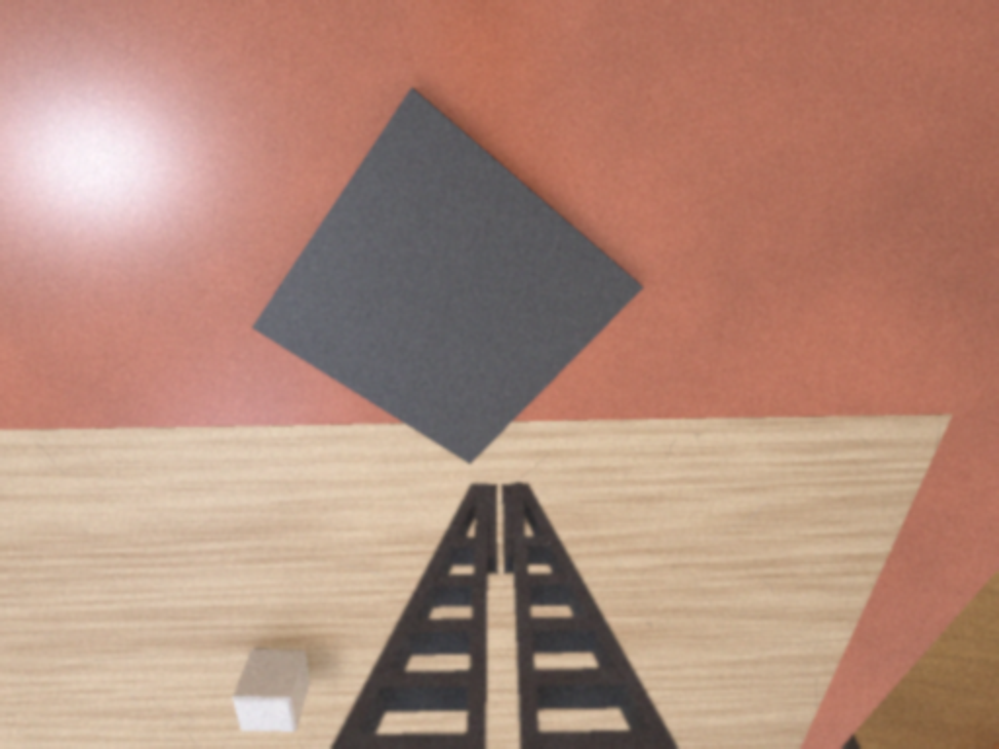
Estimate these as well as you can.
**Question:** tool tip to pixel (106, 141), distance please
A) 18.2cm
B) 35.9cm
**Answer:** A

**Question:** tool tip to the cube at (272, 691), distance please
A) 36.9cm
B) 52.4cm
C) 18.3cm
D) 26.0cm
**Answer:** D

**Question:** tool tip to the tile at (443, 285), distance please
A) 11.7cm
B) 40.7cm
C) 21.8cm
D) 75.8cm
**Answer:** A

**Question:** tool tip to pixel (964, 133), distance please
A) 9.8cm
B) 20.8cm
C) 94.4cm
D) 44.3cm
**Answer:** B

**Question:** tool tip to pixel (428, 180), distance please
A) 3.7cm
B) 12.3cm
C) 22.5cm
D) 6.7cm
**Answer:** B

